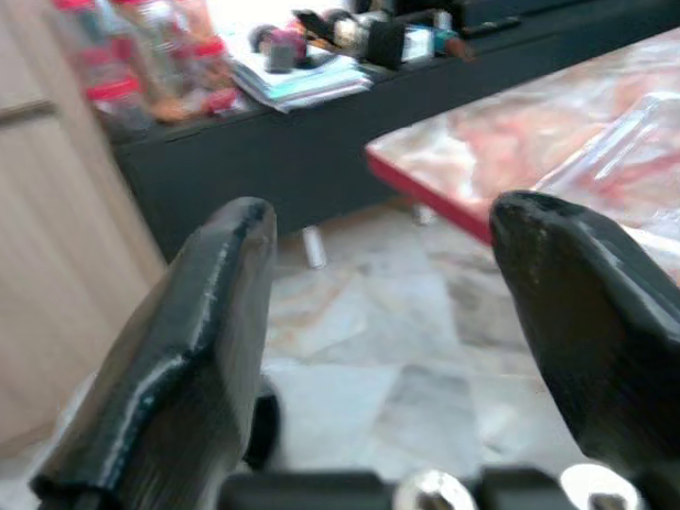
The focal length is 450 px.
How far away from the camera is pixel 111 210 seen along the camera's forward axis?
2.674ft

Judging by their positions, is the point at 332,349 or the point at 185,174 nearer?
the point at 185,174

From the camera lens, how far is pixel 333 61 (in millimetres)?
997

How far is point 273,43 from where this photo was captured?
3.227 feet

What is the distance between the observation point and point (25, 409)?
937 millimetres

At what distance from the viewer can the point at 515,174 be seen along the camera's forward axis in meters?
0.30

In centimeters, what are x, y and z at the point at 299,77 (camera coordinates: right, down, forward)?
(-8.6, -37.4, 94.2)

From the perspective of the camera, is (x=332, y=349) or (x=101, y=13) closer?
(x=101, y=13)

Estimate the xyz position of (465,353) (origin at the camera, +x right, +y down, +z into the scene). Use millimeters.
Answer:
(290, 227, 1033)

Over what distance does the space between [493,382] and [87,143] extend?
90.8cm

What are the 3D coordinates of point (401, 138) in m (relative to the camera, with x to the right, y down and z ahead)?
(0.052, -0.098, 0.376)

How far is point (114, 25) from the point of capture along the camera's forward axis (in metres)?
0.91

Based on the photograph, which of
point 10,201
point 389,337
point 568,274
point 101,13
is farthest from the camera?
point 389,337

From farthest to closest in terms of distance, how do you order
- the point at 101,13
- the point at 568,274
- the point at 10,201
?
the point at 101,13 > the point at 10,201 > the point at 568,274

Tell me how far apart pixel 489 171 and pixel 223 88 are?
0.92m

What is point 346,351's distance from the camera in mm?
1092

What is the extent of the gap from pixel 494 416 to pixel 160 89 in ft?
3.23

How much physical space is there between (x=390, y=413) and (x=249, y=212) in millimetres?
935

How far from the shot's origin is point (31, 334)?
86.6 cm

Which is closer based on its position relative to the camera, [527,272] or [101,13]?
[527,272]

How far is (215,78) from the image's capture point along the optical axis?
1058 millimetres

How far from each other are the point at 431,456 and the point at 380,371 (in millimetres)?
223

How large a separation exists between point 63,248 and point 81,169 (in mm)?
157
